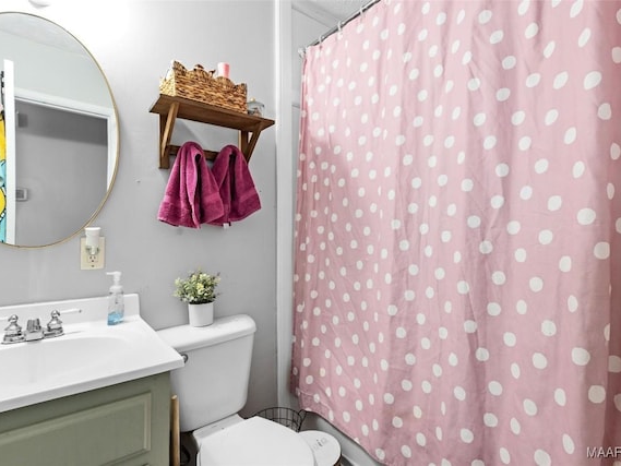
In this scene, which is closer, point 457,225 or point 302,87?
point 457,225

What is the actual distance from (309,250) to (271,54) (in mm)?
969

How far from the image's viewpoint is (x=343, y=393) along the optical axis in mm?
1370

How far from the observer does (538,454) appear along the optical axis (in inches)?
31.7

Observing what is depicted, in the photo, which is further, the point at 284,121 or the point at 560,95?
the point at 284,121

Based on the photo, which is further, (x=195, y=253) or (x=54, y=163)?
(x=195, y=253)

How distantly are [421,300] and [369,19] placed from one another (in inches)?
42.0

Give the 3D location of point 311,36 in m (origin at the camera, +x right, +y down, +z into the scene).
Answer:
(0.01, -1.03, 1.75)

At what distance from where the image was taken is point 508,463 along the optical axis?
2.84ft

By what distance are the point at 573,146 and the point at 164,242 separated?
133 cm

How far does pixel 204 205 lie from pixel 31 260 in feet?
1.90

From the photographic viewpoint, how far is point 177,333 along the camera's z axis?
1254 mm

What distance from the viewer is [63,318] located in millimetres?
1104

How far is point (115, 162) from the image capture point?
1.21m

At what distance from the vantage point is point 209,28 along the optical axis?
1.43 m

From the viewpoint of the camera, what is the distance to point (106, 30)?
1.20 metres

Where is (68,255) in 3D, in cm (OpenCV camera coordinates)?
(-83, 8, 114)

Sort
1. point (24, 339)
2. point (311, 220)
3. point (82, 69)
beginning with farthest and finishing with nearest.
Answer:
point (311, 220)
point (82, 69)
point (24, 339)

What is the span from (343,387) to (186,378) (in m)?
0.62

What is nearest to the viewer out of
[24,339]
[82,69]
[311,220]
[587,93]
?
[587,93]

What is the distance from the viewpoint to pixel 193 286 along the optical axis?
51.3 inches

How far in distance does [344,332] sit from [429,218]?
0.61 metres

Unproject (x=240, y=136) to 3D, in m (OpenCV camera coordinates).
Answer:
(-0.31, -0.43, 1.50)
